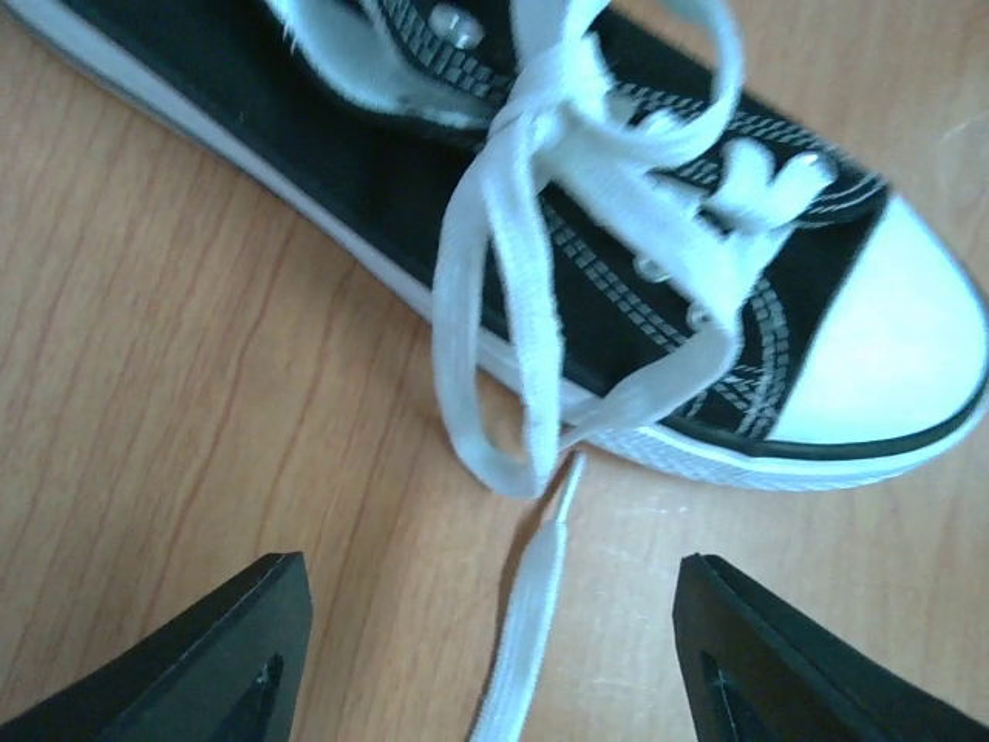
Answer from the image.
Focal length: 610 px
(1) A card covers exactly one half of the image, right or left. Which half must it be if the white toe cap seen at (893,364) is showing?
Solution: left
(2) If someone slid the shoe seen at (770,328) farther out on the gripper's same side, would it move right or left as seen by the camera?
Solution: right
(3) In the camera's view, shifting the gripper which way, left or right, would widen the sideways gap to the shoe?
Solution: left
